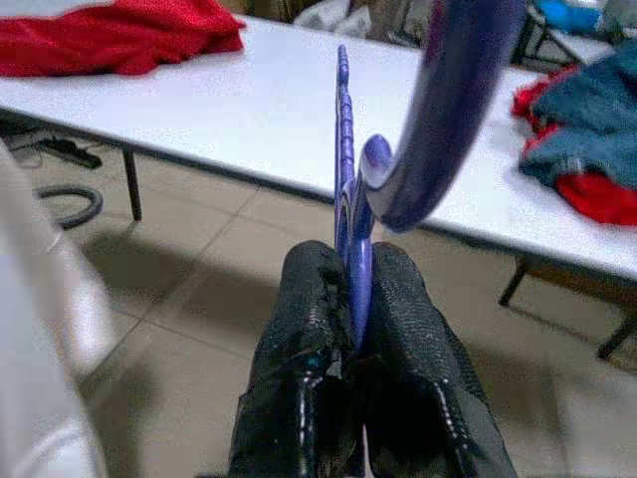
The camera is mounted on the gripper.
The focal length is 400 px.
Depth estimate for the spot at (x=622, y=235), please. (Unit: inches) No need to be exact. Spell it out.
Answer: Fourteen inches.
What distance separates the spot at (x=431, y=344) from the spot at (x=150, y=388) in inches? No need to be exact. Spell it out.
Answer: Forty inches.
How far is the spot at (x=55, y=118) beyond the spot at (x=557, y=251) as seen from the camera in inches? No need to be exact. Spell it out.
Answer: Four inches.
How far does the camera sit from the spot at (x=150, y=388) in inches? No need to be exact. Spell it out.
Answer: Thirty-seven inches.
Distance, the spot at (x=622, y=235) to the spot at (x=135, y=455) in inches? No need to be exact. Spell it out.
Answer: Thirty-six inches.
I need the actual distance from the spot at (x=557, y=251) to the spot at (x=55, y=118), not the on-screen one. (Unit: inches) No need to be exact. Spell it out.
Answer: Twenty inches.
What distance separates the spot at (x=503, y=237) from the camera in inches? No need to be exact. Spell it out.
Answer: Thirteen inches.
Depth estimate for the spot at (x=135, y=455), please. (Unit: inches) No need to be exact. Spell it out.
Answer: Thirty-two inches.
